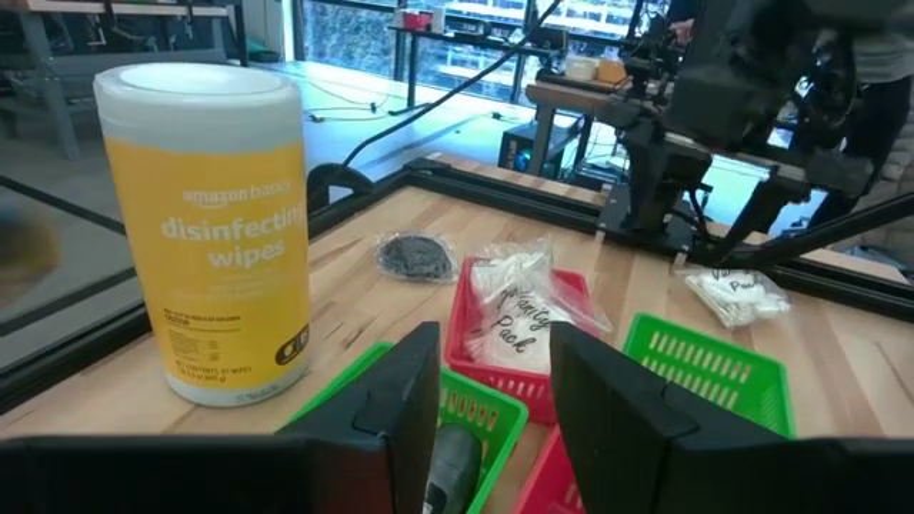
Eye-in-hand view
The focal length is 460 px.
> Is the gripper's aim off the crinkly white packet at [516, 309] by no more than 4.6 centimeters? Answer in JSON.
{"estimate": false}
> Looking at this photo, what's the depth of the crinkly white packet at [516, 309] (cm)? Answer in JSON.
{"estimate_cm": 37.2}
